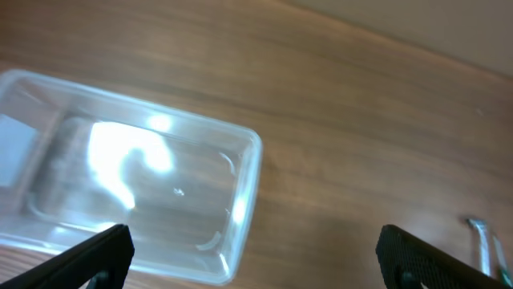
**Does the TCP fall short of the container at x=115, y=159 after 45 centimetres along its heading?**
No.

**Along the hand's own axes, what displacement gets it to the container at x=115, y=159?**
Left 21.5 centimetres, then down 11.9 centimetres, then forward 27.0 centimetres.

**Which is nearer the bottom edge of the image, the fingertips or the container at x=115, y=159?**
The fingertips.

